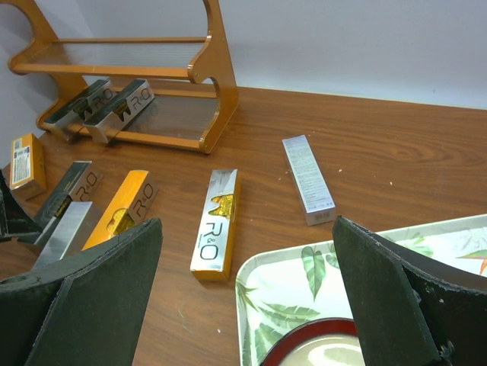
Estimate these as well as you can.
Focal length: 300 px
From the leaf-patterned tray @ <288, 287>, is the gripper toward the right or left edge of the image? left
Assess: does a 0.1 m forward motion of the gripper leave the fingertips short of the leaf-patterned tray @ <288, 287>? No
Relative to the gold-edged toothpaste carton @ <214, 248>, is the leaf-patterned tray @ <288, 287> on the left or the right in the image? right
